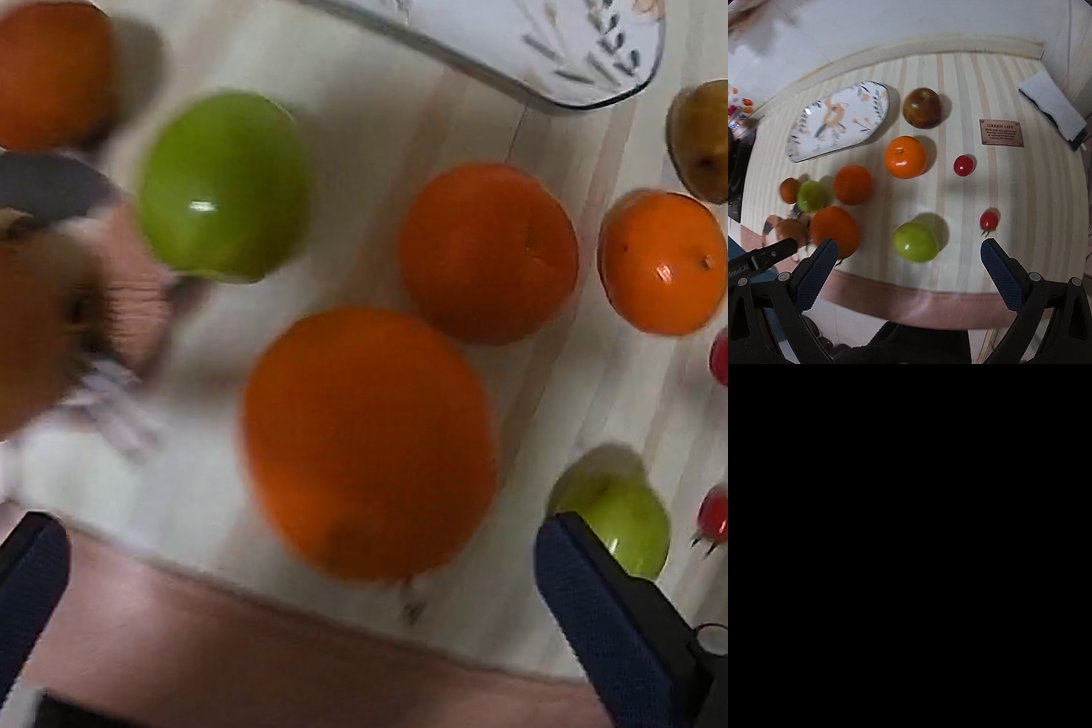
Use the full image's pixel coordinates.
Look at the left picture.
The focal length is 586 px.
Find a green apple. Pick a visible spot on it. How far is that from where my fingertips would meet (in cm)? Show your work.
Where the fingertips would meet: pixel (298, 499), depth ≈ 13.1 cm
Green apple: pixel (223, 187), depth ≈ 14.9 cm
Ahead = object depth - fingertip depth = 14.9 - 13.1 = 1.8 cm
Right of the fingertips ≈ -1.9 cm
Down from the fingertips ≈ -7.7 cm
Total distance = √(ahead² + right² + down²) = √(1.8² + (-1.9)² + (-7.7)²) = 8.1 cm
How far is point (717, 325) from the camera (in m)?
0.242
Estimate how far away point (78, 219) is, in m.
0.182
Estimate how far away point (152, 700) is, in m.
0.194
